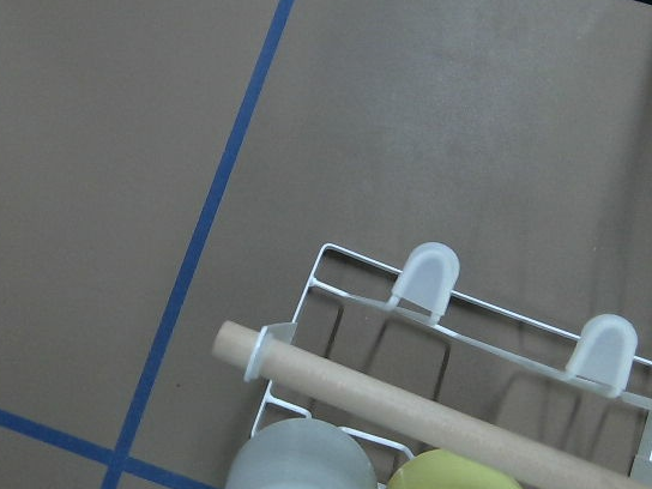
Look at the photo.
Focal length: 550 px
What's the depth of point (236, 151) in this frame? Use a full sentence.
Looking through the camera, point (236, 151) is about 38cm away.
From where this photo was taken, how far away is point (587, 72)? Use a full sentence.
Judging by eye, point (587, 72) is 38cm from the camera.
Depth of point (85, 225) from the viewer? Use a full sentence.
The image puts point (85, 225) at a depth of 37cm.
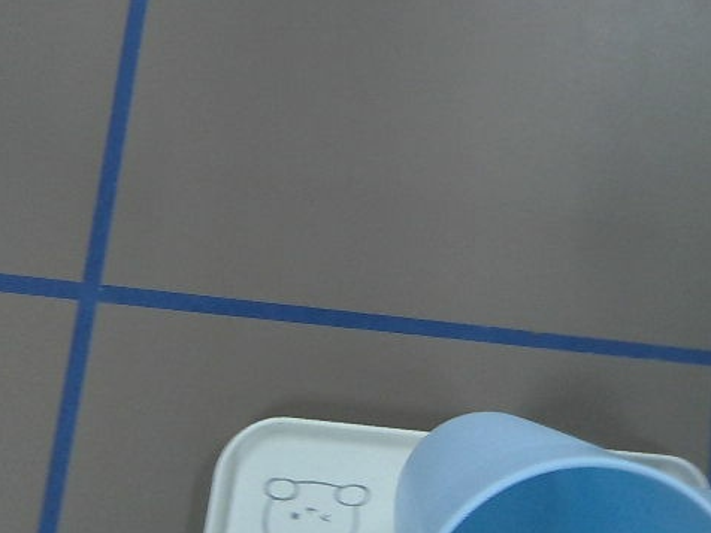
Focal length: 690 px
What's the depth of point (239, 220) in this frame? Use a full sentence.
Looking through the camera, point (239, 220) is about 41cm away.
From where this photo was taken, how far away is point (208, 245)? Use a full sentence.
Judging by eye, point (208, 245) is 40cm from the camera.
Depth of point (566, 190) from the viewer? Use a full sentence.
The image puts point (566, 190) at a depth of 45cm.
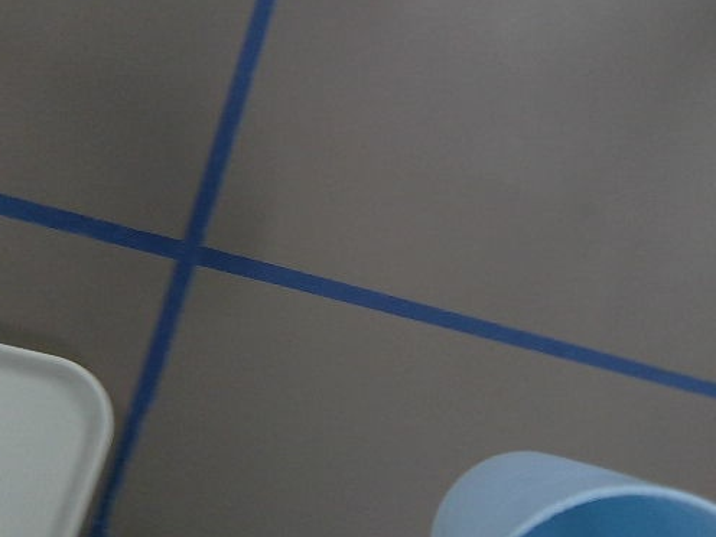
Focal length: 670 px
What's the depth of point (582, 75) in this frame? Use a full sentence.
Looking through the camera, point (582, 75) is about 47cm away.
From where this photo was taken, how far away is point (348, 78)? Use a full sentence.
Judging by eye, point (348, 78) is 41cm from the camera.
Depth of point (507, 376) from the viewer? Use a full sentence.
The image puts point (507, 376) at a depth of 44cm.
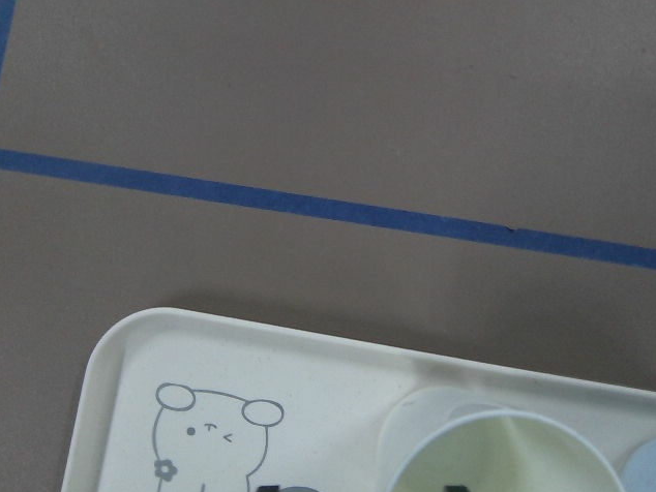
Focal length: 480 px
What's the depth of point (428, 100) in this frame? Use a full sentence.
Looking through the camera, point (428, 100) is about 24cm away.
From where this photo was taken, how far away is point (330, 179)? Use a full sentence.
Judging by eye, point (330, 179) is 23cm from the camera.
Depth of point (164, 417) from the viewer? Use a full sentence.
The image puts point (164, 417) at a depth of 22cm.
